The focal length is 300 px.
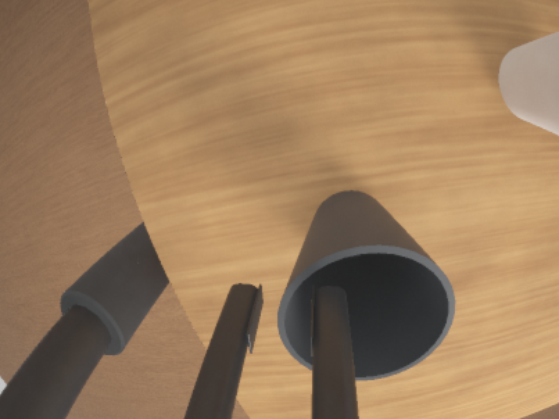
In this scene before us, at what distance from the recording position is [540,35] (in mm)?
129

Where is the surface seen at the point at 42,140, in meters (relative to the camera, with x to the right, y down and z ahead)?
(-1.043, -0.331, 1.013)

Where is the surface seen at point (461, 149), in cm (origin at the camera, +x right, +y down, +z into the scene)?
(11.9, -4.4, 17.2)

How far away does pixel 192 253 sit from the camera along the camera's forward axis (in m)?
0.228

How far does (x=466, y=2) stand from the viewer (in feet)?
0.445

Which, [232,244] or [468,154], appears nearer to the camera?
[468,154]

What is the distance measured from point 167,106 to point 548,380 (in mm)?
536

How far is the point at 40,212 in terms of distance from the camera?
45.15 inches

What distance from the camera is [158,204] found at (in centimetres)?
21.7

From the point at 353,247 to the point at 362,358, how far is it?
0.070 m

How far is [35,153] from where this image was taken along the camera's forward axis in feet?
3.408

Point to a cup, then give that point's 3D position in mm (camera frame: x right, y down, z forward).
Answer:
(375,287), at (58, 47, 171)

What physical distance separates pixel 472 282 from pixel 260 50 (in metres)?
0.235

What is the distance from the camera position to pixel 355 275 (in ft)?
0.619

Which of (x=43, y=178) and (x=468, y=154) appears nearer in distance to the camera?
(x=468, y=154)

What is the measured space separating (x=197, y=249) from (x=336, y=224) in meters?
0.133

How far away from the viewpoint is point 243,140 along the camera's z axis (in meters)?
0.192
